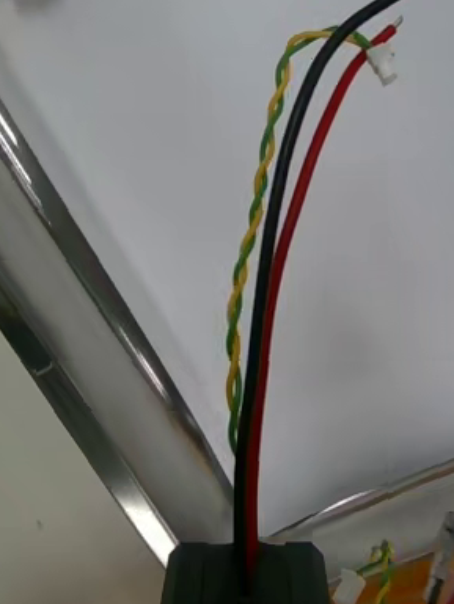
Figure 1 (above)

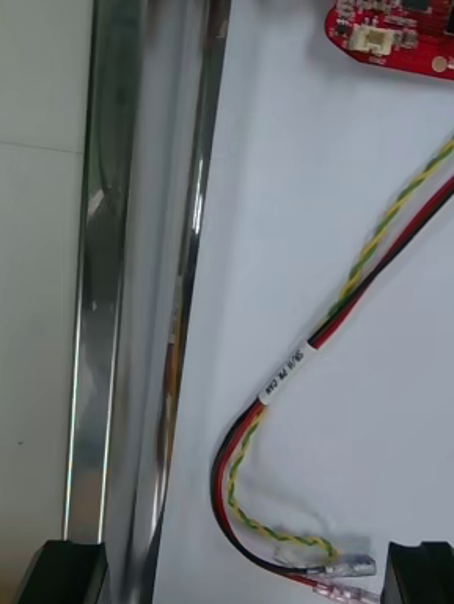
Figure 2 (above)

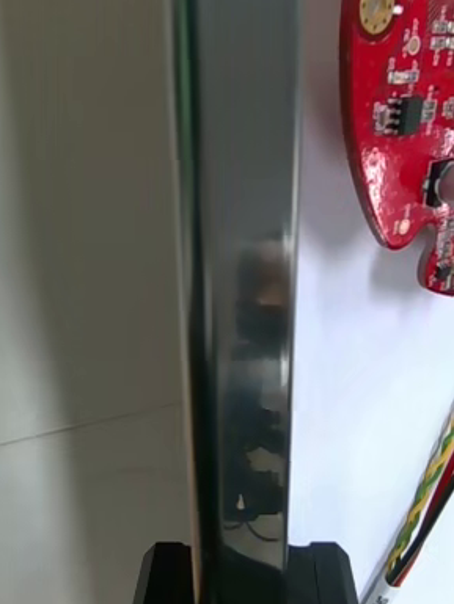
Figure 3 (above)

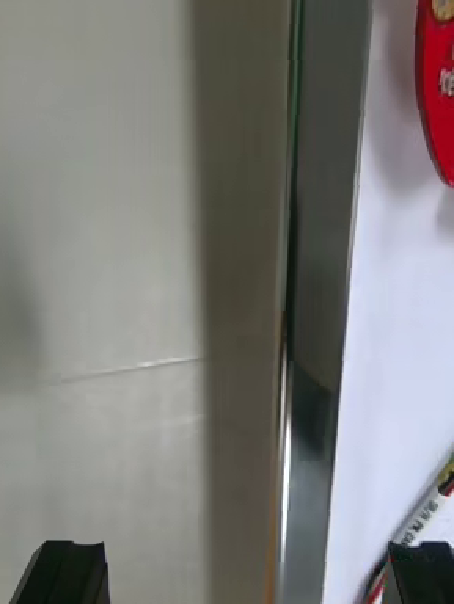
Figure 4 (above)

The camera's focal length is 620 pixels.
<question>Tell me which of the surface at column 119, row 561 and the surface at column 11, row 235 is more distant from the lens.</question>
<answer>the surface at column 119, row 561</answer>
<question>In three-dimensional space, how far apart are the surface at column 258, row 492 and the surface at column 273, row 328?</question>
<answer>4.8 cm</answer>
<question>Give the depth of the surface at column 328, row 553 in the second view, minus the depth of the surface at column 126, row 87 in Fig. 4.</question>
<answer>10.6 cm</answer>
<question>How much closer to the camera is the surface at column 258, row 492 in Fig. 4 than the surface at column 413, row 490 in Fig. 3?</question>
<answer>3.2 cm</answer>
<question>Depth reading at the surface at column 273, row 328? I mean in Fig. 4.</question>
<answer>13.6 cm</answer>
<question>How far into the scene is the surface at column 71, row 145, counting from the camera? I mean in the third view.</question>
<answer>10.1 cm</answer>
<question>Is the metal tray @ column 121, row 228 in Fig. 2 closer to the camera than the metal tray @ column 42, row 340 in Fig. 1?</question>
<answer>yes</answer>
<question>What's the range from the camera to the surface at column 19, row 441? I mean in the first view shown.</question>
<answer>24.2 cm</answer>
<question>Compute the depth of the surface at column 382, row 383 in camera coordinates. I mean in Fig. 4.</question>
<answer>15.4 cm</answer>
